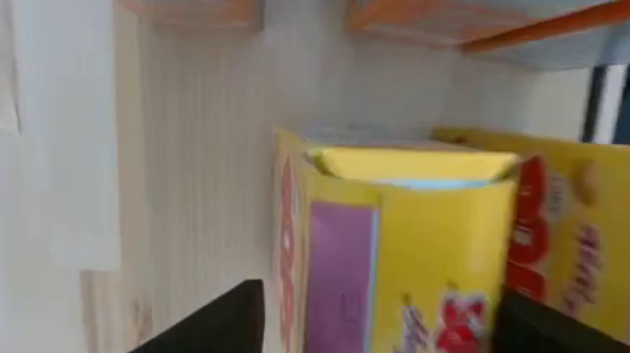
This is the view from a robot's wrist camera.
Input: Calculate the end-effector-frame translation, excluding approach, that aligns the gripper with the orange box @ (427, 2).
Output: right: 16 millimeters, then up: 66 millimeters
